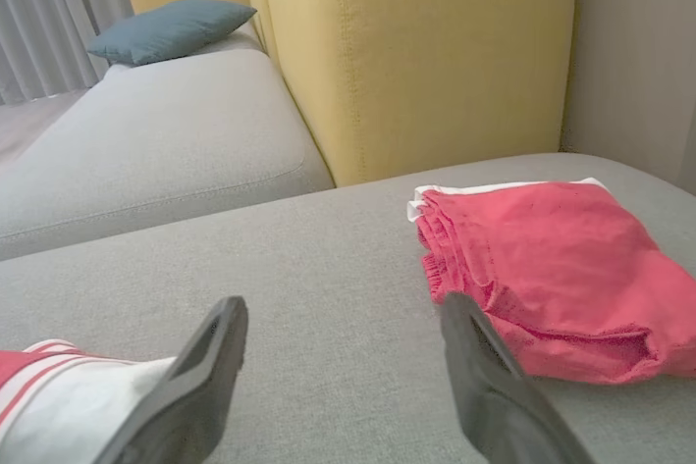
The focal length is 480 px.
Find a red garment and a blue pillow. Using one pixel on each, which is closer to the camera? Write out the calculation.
Red garment: at (605, 319), depth ~ 25.7 cm
Blue pillow: at (160, 34), depth ~ 157.2 cm
Depths: 25.7 < 157.2
Closer to the camera: red garment
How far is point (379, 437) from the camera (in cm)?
24.6
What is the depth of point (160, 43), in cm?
155.7
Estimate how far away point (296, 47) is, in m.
0.857
